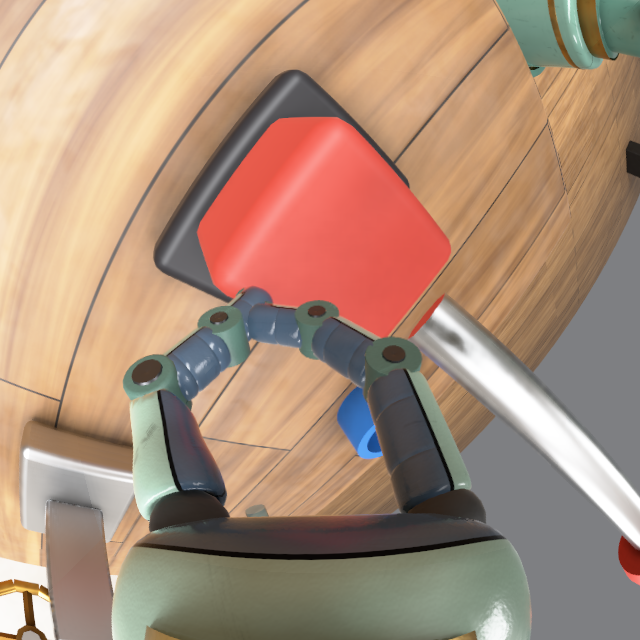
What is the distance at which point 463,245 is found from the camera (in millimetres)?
304

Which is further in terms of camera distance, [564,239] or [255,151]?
[564,239]

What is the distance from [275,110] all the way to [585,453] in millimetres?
204

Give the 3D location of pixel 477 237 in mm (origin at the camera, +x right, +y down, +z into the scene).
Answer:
(167, -88, 307)

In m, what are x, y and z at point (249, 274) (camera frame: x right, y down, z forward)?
(-0.025, -0.016, 0.111)

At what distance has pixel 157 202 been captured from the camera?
166 mm

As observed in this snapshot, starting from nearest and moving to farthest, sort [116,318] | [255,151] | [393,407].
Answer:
1. [393,407]
2. [255,151]
3. [116,318]

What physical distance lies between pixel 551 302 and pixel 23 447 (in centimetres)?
329.8

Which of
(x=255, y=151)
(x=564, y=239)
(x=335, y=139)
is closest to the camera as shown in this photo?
(x=335, y=139)

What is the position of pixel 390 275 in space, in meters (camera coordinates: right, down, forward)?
(0.031, -0.020, 0.141)

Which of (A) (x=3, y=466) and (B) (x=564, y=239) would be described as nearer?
(A) (x=3, y=466)

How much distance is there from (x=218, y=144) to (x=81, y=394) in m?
0.214

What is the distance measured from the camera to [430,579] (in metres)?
0.023

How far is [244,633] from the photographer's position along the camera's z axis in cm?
1.8

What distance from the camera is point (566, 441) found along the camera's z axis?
8.2 centimetres

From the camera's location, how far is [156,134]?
14.4cm

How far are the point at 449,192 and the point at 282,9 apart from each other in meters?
0.203

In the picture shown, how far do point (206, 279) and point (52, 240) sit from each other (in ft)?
0.344

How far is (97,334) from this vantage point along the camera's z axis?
18.9 centimetres

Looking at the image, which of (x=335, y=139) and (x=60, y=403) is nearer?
(x=335, y=139)

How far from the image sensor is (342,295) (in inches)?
5.30

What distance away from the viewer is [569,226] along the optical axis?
192.1cm

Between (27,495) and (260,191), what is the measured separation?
0.333 metres
